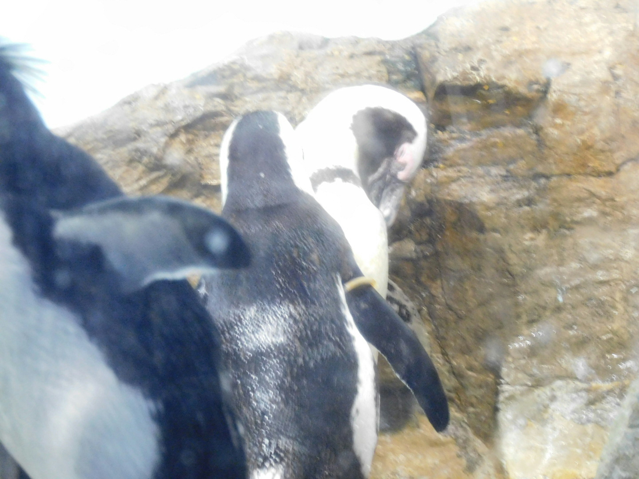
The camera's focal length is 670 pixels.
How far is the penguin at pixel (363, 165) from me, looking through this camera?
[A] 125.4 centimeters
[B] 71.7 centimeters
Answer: B
